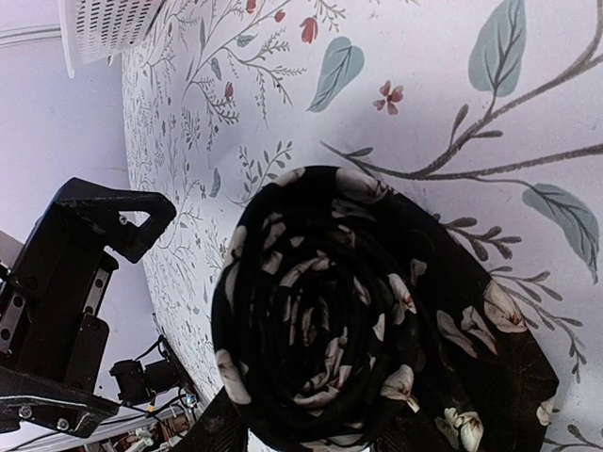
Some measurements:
> Work out how far point 106,203 is from the camera's viewpoint. Use mm.
143 mm.
> Let me know whether point 40,196 is farther from the camera than 1000 mm. Yes or no?
No.
> Distance of point 456,126 from the lens? Use mm.
76 mm.
